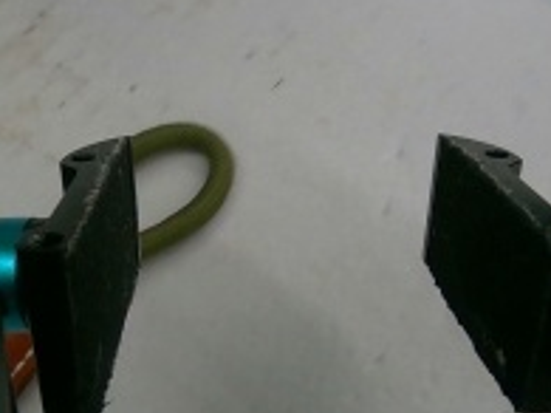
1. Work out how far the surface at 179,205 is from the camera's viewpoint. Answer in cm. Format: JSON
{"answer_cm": 16.5}
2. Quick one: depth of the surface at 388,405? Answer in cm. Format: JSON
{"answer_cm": 13.8}
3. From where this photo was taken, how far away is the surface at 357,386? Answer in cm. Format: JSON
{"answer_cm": 14.0}
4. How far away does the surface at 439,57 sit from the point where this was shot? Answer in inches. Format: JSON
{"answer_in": 7.6}
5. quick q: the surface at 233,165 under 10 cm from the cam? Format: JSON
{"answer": false}
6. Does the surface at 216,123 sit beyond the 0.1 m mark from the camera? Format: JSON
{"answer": true}
